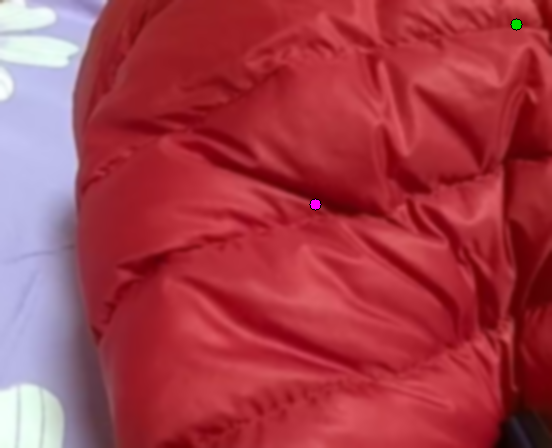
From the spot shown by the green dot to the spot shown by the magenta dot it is 6.5 cm.
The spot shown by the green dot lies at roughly 10.5 cm from the camera.
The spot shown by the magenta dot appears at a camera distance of 9.7 cm.
